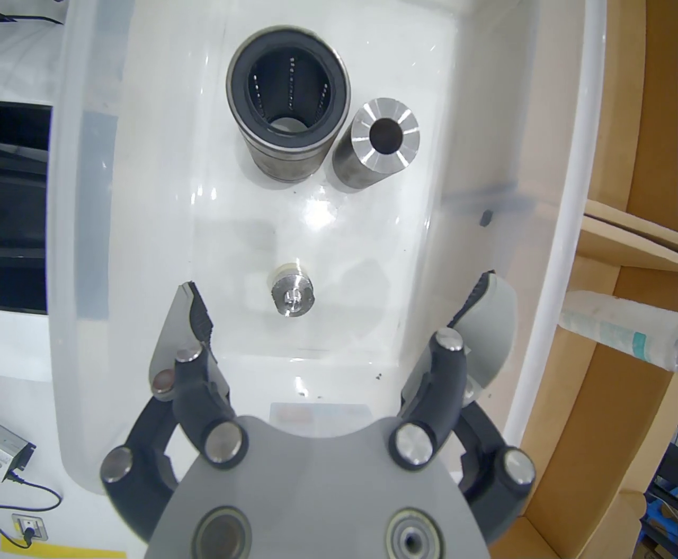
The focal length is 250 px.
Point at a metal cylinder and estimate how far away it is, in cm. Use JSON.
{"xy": [288, 88], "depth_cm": 12.7}
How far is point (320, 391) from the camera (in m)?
0.206
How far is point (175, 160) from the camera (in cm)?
16.0
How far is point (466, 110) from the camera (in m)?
0.167
